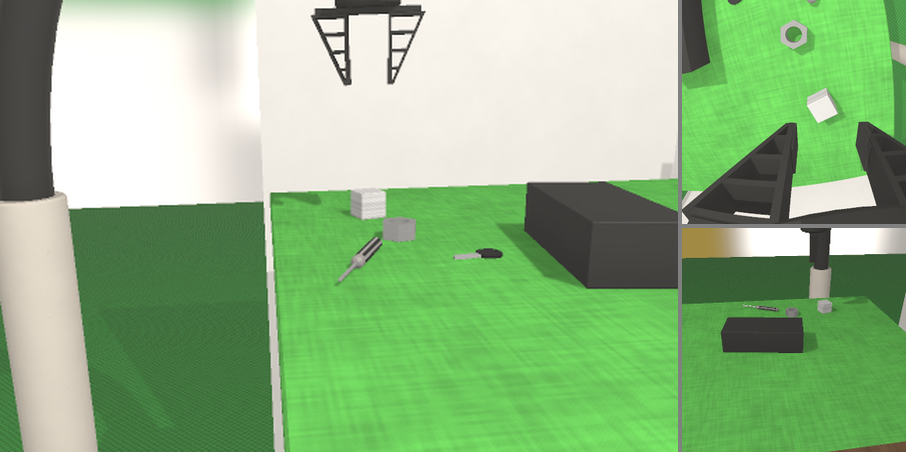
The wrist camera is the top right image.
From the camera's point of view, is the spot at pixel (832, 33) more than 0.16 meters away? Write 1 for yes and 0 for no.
1
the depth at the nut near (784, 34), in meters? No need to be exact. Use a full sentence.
Along the camera's viewing axis, the nut near (784, 34) is 0.21 meters out.
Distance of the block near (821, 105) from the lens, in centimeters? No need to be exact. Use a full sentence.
In this image, the depth of the block near (821, 105) is roughly 24 centimeters.
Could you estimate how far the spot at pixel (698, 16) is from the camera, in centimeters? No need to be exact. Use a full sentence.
The spot at pixel (698, 16) is at a depth of 21 centimeters.
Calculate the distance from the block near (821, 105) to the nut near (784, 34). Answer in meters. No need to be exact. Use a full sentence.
The actual distance between the block near (821, 105) and the nut near (784, 34) is close to 0.10 meters.
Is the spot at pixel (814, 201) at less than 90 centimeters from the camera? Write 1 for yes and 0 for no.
1
